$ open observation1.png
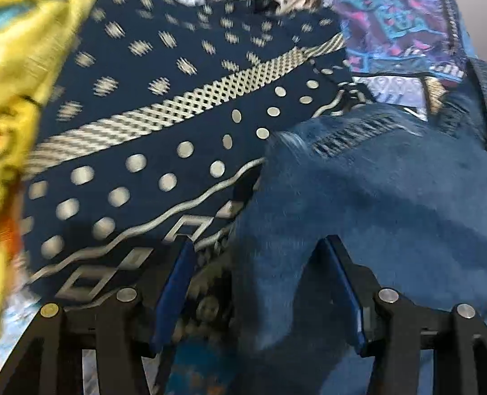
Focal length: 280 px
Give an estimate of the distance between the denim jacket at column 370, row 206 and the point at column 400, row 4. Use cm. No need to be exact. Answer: ~32 cm
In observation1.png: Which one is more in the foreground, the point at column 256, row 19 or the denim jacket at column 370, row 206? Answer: the denim jacket at column 370, row 206
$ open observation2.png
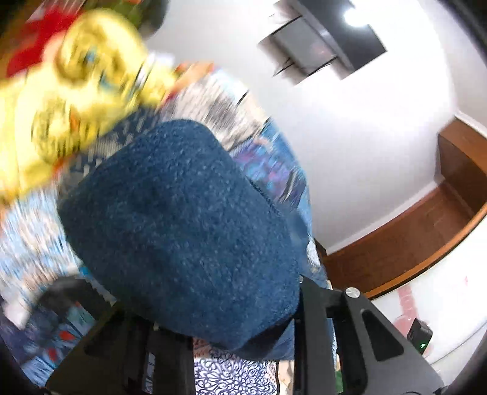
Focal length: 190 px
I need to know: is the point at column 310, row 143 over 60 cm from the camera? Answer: yes
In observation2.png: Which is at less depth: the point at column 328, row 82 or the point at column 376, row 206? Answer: the point at column 328, row 82
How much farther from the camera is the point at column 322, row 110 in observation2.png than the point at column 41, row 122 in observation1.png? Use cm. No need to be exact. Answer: 110 cm
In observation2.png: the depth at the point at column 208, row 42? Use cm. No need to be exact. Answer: ~95 cm
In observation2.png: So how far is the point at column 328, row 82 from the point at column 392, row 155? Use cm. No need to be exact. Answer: ~95 cm
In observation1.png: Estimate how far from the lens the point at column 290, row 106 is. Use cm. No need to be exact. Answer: ~17 cm
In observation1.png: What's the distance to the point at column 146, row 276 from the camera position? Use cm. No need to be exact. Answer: ~9 cm
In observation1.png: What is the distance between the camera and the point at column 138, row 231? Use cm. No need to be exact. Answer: ~12 cm
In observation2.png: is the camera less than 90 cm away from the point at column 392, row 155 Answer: no
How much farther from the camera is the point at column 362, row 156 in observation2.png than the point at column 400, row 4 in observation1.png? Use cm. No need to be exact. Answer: 114 cm
